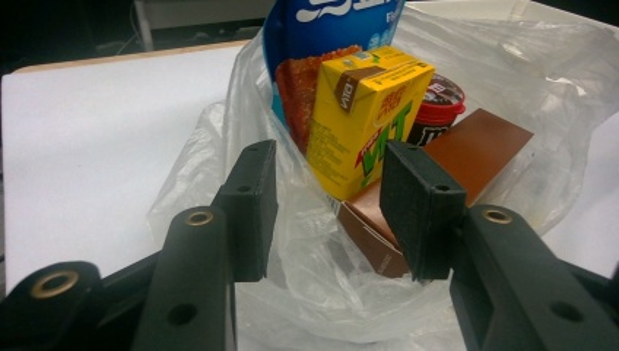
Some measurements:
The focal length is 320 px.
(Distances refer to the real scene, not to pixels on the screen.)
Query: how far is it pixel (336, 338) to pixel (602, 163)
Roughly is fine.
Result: Approximately 36 centimetres.
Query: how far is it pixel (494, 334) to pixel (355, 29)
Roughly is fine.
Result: Approximately 19 centimetres.
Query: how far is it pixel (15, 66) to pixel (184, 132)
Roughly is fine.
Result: Approximately 183 centimetres.
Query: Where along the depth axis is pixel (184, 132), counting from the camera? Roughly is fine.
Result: Pixel (184, 132) sits about 29 centimetres away.
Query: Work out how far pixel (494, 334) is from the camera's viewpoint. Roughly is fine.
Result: The camera is 6 centimetres from pixel (494, 334).
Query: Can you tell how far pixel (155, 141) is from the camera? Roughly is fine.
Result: 28 centimetres, roughly.
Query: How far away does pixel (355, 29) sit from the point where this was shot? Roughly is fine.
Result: About 21 centimetres from the camera.
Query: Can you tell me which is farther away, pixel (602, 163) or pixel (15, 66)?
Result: I'd go with pixel (15, 66).
